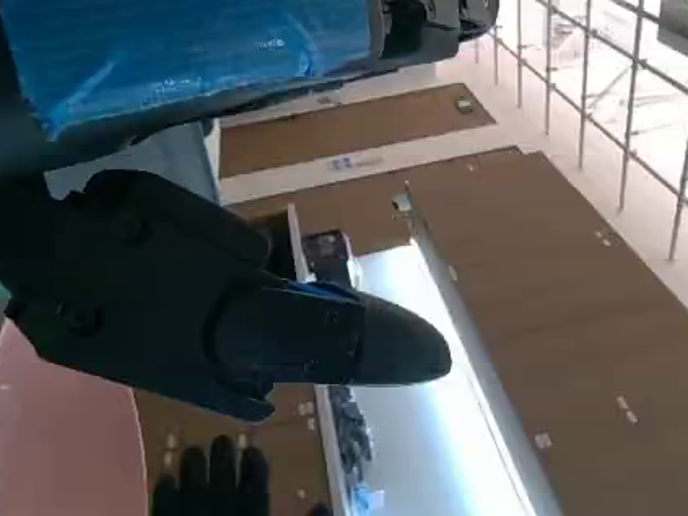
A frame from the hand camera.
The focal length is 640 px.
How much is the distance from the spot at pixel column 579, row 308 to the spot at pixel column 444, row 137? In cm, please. roughly 193.1 cm
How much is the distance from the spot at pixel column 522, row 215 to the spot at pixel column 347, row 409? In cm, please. roughly 147.7 cm
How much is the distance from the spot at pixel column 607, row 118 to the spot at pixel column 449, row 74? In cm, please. roughly 156.3 cm
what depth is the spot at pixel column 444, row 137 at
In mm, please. 4455 mm, roughly.
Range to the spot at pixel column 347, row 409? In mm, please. I'd estimate 2801 mm.
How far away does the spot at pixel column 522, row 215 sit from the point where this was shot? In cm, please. Roughly 347.5 cm.
